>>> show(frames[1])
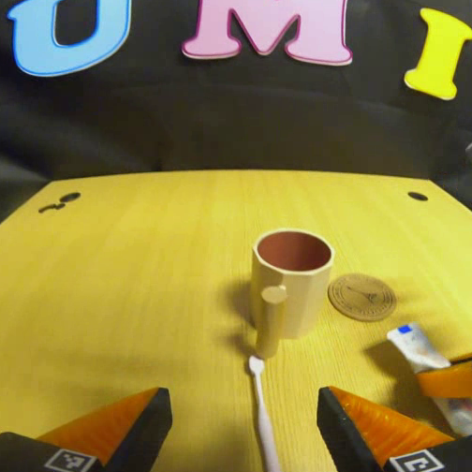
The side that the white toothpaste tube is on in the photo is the right.
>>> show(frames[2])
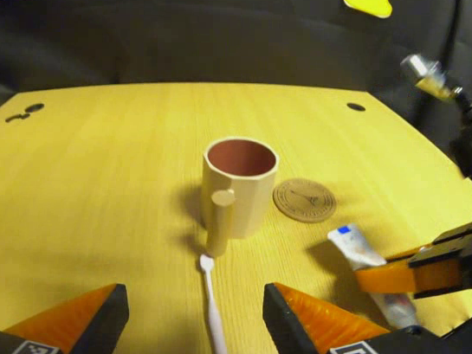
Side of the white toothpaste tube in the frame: right.
